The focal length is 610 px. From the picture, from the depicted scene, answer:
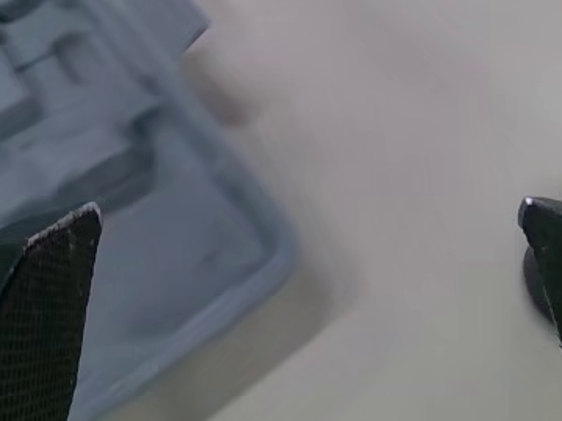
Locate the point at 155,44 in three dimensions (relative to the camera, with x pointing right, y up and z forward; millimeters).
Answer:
(-41, 55, 198)

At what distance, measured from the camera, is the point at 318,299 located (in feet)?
0.588

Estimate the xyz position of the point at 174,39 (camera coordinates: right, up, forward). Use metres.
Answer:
(-0.035, 0.055, 0.195)

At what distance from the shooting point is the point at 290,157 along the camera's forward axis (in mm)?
202

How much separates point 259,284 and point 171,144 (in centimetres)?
6.0

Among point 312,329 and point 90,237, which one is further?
point 312,329

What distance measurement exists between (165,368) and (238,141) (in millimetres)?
80

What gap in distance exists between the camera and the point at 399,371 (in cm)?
17.2

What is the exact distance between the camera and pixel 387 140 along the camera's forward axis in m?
0.205

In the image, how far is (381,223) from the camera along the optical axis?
19.1 centimetres

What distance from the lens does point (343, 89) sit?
0.215 m

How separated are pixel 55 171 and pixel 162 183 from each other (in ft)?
0.109

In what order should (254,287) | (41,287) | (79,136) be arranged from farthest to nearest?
1. (79,136)
2. (254,287)
3. (41,287)

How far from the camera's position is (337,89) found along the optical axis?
21.5cm

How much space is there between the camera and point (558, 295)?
92 mm

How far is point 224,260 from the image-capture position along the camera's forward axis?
0.581 ft

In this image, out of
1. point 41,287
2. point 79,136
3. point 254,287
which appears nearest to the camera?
point 41,287

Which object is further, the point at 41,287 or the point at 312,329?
the point at 312,329

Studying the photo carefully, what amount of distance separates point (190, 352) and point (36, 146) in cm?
8.7

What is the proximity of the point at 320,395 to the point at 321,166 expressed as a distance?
0.235 ft

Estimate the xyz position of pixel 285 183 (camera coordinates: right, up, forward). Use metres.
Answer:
(0.001, 0.009, 0.197)

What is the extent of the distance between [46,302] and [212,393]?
0.325 ft

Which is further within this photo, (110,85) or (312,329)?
(110,85)
